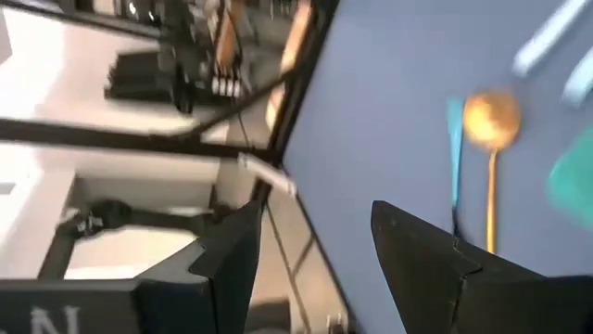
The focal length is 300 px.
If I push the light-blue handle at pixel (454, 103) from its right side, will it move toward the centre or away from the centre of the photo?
toward the centre
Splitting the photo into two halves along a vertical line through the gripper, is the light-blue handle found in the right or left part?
right
